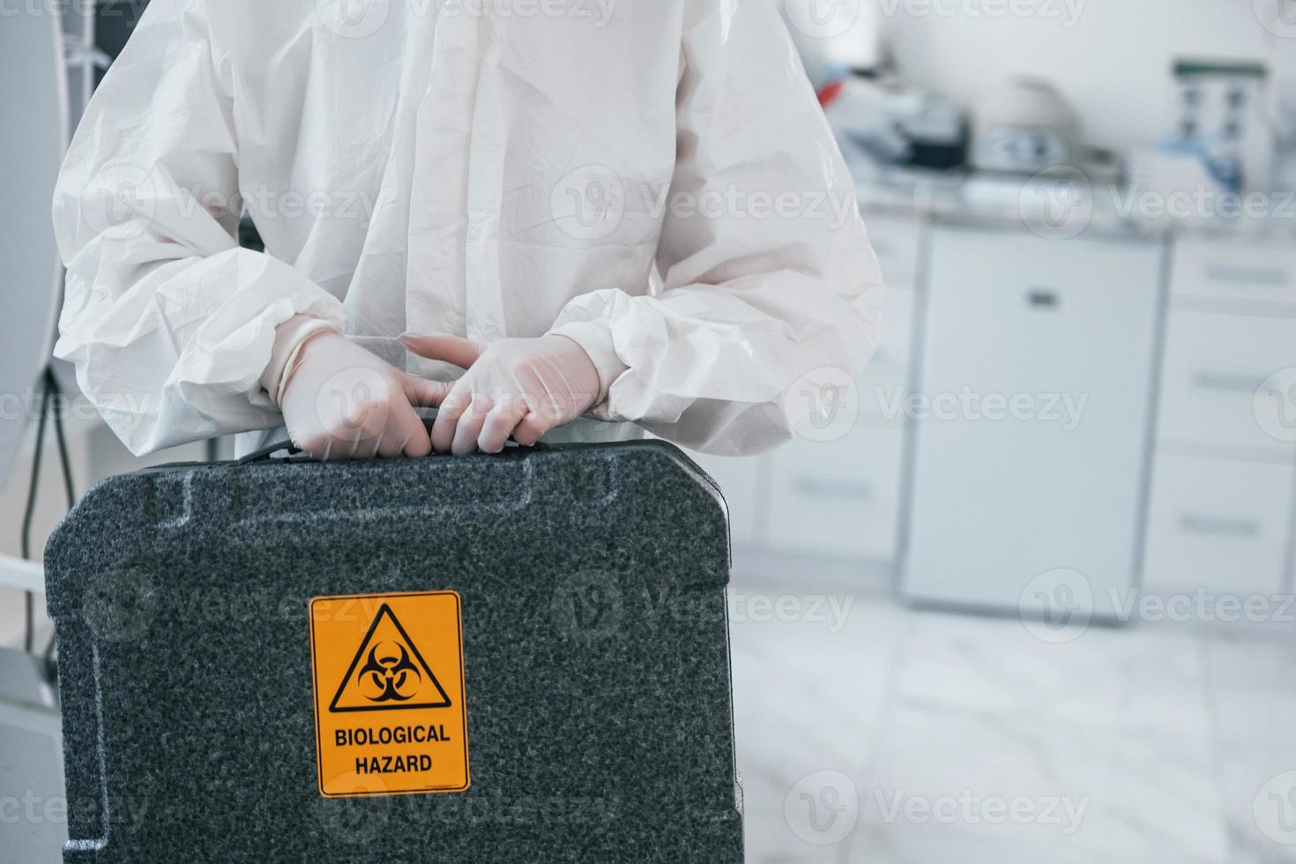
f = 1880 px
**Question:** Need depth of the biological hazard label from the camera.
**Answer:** Close to 1.22 meters.

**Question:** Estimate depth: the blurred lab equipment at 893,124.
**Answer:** It's 3.89 meters away.

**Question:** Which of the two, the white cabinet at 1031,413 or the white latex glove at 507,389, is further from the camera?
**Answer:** That would be the white cabinet.

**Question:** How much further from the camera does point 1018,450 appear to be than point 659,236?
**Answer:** My estimate is 2.15 meters.

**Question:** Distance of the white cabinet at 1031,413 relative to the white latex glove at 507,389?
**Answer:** ~2.50 meters

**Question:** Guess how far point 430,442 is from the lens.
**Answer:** The camera is 1.28 meters from point 430,442.

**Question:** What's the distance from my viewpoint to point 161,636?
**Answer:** 1.21 meters from the camera.

